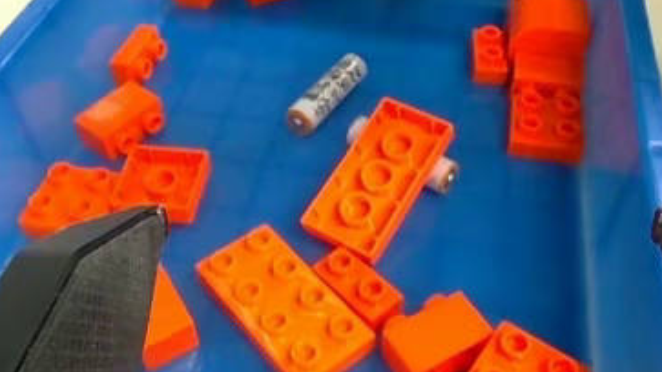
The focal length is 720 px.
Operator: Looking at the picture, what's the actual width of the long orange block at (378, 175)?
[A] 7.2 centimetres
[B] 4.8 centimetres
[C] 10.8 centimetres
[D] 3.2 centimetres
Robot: D
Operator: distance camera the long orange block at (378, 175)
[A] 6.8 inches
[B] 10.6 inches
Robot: B
